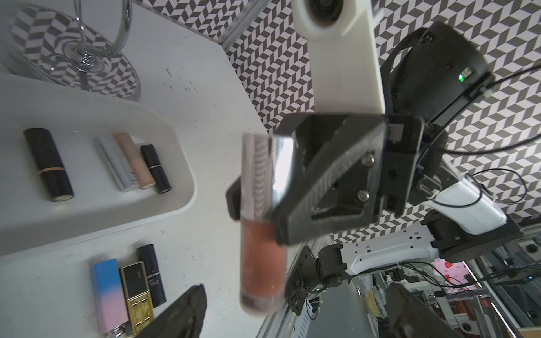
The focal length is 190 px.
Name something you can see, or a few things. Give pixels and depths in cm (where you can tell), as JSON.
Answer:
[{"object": "storage box", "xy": [88, 225], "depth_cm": 23.7}, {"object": "lipstick", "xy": [260, 255]}]

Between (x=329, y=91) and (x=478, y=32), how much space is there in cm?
66.4

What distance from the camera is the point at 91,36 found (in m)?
0.311

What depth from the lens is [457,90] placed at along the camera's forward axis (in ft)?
0.508

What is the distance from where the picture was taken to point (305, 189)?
0.278ft

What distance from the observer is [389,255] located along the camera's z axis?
0.406 m

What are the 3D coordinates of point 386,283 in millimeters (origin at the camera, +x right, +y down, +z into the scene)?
(564, 545, 1085)

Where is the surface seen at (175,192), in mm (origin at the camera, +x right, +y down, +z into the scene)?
(-190, 19, 323)

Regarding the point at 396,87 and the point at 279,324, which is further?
the point at 279,324

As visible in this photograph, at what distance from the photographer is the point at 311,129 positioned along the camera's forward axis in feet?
0.448

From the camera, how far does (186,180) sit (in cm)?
31.7

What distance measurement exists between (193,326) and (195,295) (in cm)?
1.1

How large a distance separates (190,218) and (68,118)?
0.206 meters

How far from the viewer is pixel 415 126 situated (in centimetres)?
11.3

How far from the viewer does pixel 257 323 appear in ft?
1.247

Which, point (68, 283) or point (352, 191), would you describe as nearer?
point (352, 191)

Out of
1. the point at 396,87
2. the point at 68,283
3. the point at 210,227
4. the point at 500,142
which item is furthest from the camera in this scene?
the point at 500,142

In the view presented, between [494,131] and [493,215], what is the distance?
40.5 centimetres
